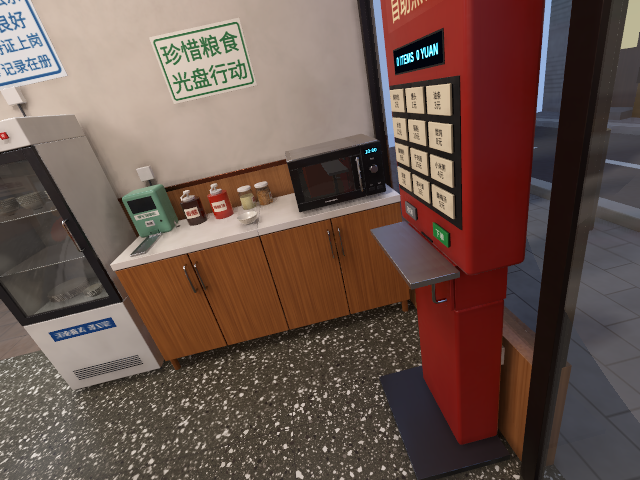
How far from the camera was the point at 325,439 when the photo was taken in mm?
1386

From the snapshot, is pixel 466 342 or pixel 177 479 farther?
pixel 177 479

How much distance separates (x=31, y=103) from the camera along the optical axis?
1.748 meters

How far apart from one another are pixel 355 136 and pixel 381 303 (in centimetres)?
103.2

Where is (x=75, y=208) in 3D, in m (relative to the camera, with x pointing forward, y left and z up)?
(1.571, 1.228, 0.158)

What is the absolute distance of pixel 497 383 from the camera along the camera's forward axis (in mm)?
1098

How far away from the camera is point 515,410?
1.111m

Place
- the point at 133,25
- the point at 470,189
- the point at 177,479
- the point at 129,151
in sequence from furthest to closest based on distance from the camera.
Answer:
the point at 129,151 → the point at 133,25 → the point at 177,479 → the point at 470,189

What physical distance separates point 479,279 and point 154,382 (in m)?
1.943

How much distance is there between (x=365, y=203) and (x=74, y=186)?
1.502 m

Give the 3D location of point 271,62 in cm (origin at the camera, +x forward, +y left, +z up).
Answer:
(181.7, 28.2, 103.1)

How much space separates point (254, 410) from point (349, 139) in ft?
5.104

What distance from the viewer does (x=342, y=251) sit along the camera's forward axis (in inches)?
67.54

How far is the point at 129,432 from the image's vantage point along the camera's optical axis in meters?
1.629

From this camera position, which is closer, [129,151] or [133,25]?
[133,25]

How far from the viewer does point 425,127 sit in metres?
0.823

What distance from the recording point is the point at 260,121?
193.6 centimetres

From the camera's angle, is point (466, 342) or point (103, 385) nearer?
point (466, 342)

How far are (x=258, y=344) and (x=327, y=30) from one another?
194.3 cm

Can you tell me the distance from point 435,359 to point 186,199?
5.189 feet

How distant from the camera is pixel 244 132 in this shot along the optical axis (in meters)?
1.949

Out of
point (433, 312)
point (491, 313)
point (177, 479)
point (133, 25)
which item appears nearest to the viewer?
point (491, 313)

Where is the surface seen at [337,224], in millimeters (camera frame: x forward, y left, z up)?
(1692, -95, 84)
